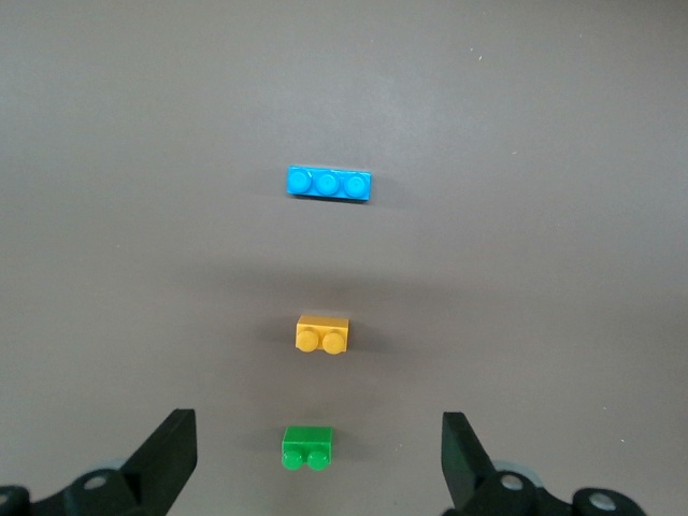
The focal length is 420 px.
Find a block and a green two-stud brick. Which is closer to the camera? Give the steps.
Block: at (309, 182), depth ≈ 46.3 cm
Green two-stud brick: at (306, 445), depth ≈ 54.0 cm
Compare the depths: 46.3 < 54.0
Closer: block
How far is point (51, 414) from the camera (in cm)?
57.4
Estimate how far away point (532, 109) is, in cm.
49.0
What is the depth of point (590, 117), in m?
0.490
